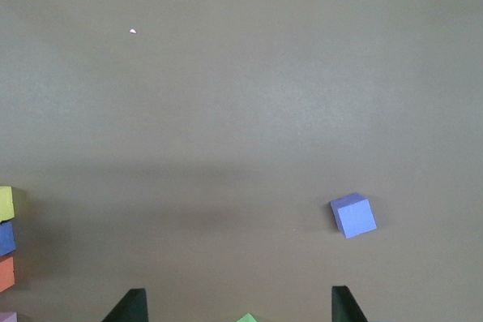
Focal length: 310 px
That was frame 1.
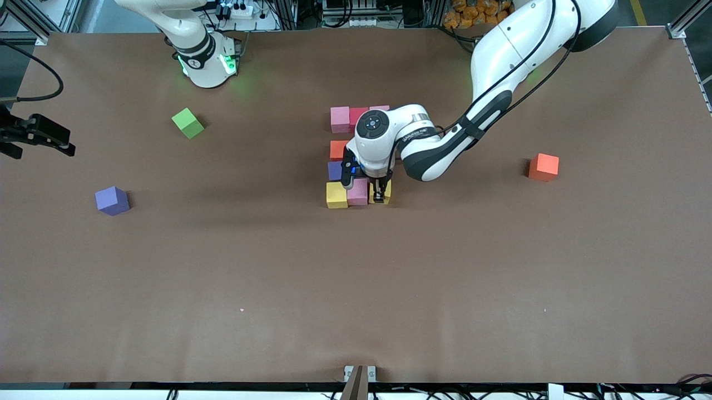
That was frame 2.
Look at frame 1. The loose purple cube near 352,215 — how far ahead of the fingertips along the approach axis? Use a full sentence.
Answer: Looking down the gripper's axis, the fingertips are behind the loose purple cube near 352,215 by 396 millimeters.
